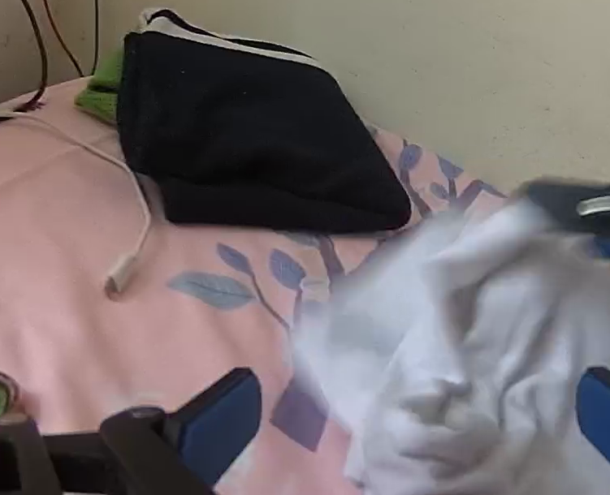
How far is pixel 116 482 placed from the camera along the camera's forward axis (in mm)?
85

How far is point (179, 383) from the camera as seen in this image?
0.250m

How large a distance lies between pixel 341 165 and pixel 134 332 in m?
0.190

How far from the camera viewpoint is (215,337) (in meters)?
0.280

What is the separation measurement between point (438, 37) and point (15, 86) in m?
0.438

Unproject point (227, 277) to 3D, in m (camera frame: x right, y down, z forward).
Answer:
(-0.042, 0.016, 0.319)

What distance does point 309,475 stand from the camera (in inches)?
9.03

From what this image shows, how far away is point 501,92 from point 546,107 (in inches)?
1.66

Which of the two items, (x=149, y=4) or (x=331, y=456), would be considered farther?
(x=149, y=4)

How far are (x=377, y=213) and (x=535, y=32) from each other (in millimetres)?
229

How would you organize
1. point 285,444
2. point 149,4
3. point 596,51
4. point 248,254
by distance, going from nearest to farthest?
point 285,444
point 248,254
point 596,51
point 149,4

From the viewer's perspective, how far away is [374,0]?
506mm

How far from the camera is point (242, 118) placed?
39.3 cm

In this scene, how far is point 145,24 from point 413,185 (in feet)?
0.838

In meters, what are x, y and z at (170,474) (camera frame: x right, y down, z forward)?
(-0.020, 0.032, 0.081)

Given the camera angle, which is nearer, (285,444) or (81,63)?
(285,444)

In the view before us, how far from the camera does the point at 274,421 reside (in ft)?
0.816

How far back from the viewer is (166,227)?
1.109 feet

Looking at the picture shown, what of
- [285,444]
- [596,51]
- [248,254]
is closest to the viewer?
[285,444]

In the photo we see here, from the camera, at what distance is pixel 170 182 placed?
1.143ft

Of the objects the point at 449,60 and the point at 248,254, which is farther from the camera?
the point at 449,60

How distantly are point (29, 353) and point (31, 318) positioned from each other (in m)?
0.022

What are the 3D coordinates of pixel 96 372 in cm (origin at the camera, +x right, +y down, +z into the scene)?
(-8.8, 5.1, 23.8)
